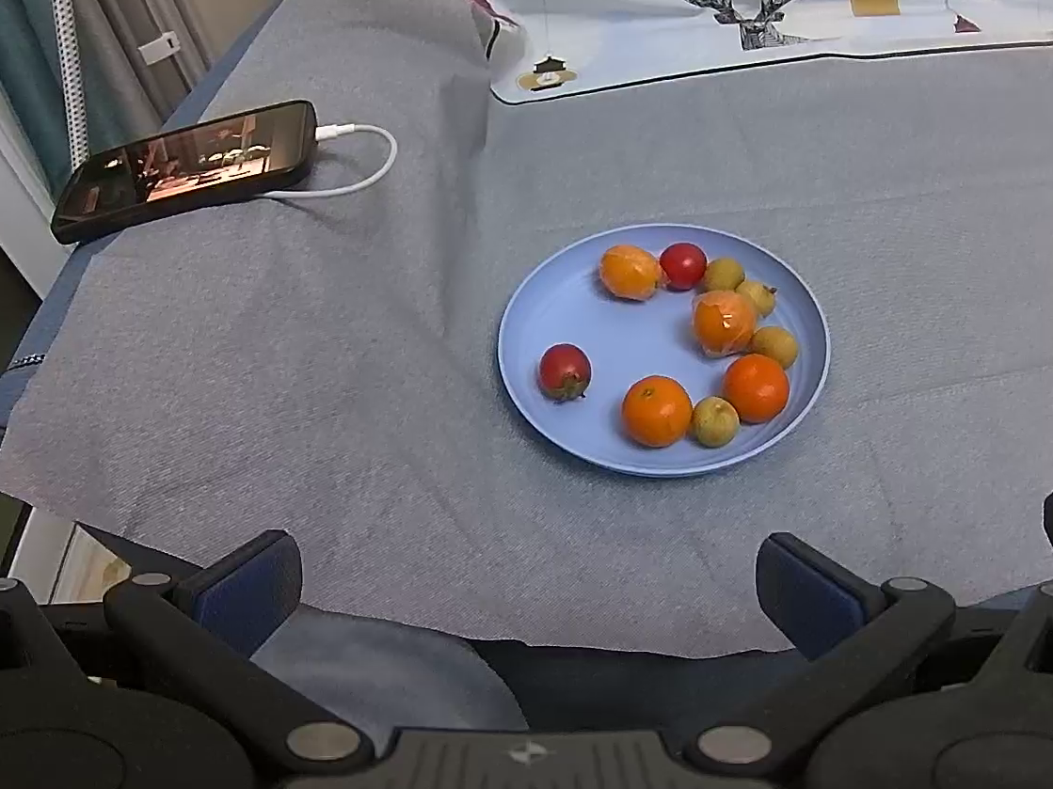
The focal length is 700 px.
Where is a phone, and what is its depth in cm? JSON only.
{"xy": [186, 168], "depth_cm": 34.4}
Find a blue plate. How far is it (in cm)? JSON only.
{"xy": [553, 319], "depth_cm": 44.9}
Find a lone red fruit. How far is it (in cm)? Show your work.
Location: (563, 370)
Opposite edges: (564, 343), (564, 401)
Span in the image = 401 - 343 = 58 px
Physical span ≈ 3.3 cm
Depth = focal length · physical span / span in the image = 700 · 3.3 / 58 = 39.8 cm
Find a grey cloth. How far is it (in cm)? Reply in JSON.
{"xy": [977, 267], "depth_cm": 43.2}
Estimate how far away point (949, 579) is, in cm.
30.7
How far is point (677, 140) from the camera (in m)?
0.575
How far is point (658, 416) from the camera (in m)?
0.369
